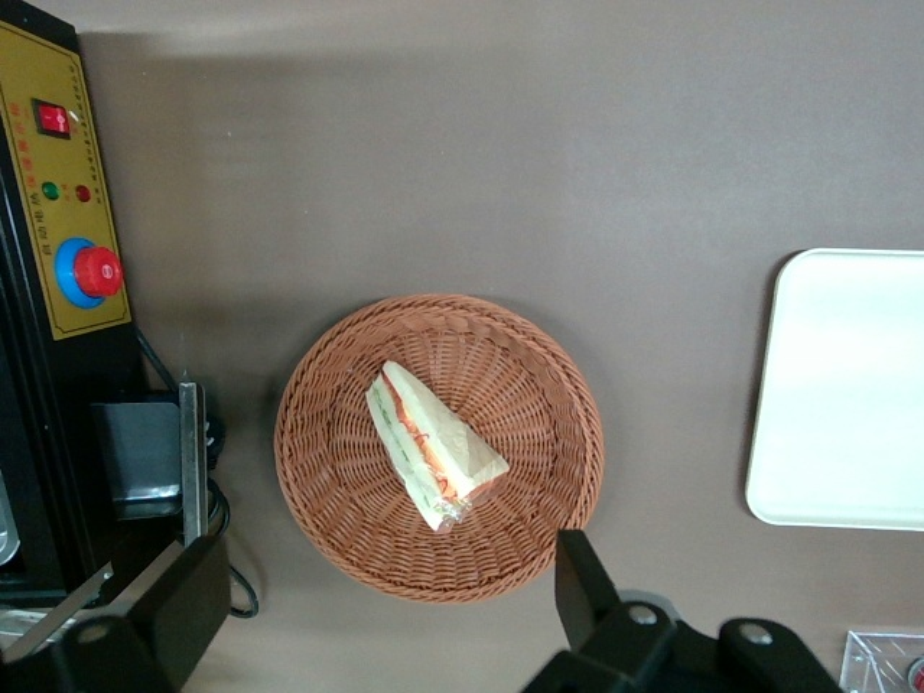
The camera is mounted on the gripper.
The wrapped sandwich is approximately three inches in width.
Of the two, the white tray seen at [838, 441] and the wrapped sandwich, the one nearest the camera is the wrapped sandwich.
